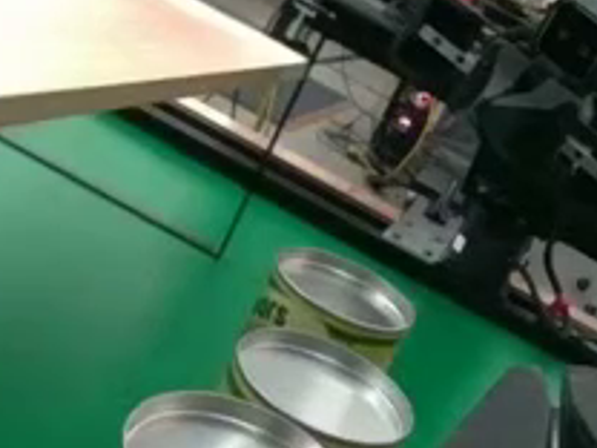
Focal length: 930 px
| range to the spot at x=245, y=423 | 26.9 centimetres |
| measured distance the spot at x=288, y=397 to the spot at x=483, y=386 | 37.1 centimetres |
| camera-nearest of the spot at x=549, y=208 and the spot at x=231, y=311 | the spot at x=231, y=311 |
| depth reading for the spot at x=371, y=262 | 77.5 centimetres |
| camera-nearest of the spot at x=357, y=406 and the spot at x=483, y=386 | the spot at x=357, y=406 |
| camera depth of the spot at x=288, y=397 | 29.6 centimetres |
